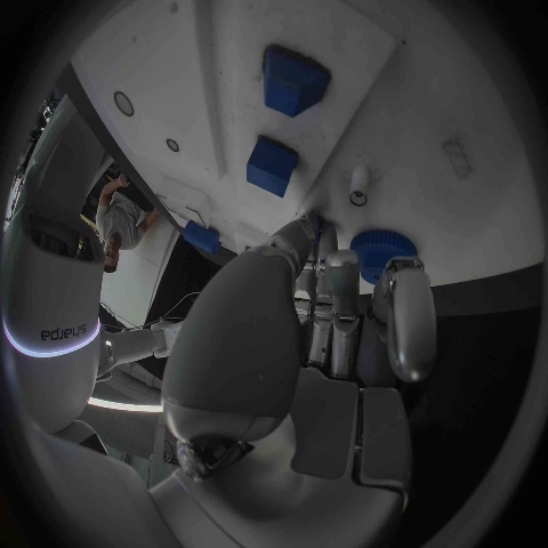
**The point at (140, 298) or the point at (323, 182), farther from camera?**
point at (140, 298)

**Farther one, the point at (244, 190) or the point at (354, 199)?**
point at (244, 190)

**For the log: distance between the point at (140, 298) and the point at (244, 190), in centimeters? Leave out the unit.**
174.8

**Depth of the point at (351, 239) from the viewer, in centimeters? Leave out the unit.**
13.1

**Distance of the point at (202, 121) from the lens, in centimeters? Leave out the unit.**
6.7

